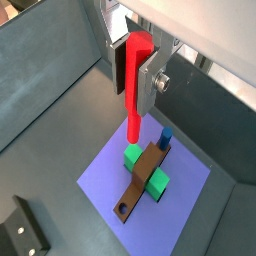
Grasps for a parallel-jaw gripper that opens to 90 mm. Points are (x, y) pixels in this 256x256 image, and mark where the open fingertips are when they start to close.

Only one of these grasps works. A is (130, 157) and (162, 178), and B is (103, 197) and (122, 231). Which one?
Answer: A

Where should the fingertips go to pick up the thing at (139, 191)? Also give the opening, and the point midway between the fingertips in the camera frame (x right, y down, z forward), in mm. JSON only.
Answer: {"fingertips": [[127, 170], [147, 193]], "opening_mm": 53, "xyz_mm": [24, 83, 319]}

